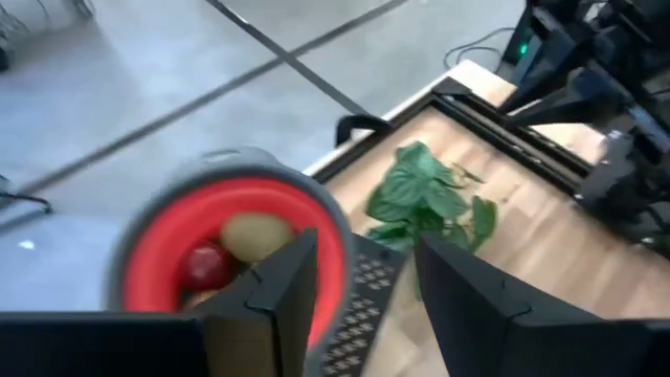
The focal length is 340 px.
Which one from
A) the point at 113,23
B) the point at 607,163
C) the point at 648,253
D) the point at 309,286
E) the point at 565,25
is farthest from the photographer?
the point at 113,23

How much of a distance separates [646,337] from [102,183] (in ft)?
6.288

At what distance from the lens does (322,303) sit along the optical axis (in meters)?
0.288

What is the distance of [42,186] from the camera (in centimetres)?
155.8

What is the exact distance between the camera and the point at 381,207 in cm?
43.5

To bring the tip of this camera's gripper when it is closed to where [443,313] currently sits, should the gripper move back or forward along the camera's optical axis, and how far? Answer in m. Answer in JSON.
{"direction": "back", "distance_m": 0.025}

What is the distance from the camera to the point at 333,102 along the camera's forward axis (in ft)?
6.323

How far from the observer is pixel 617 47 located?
0.259 metres

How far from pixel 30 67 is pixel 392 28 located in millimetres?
2292

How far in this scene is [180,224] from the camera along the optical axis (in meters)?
0.319

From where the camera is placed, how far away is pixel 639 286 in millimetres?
491

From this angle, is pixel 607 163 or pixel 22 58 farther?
pixel 22 58

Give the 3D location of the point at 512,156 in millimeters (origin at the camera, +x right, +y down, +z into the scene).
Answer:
(322, -64, 619)

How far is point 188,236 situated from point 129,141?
5.596ft

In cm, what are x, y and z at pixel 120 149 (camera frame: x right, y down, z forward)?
(-108.9, -21.3, 169.5)

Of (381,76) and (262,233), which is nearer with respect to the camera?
(262,233)

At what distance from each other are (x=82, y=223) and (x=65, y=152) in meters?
0.470

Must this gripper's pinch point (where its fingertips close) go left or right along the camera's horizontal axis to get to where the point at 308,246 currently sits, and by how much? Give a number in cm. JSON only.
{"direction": "left", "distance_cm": 1.8}

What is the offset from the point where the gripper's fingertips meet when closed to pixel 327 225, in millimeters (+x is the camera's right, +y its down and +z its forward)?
(-19, 13, 208)

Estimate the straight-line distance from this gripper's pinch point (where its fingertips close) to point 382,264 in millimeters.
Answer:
259

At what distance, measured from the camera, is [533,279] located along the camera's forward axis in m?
0.494

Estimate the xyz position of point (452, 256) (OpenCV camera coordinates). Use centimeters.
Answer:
(2.9, 1.6, 8.5)

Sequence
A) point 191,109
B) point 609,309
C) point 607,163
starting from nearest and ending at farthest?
point 609,309 → point 607,163 → point 191,109

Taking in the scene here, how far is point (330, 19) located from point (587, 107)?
2.441 m

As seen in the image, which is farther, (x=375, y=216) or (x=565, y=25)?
(x=375, y=216)

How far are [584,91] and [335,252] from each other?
0.799 ft

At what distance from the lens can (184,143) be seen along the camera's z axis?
1.729 meters
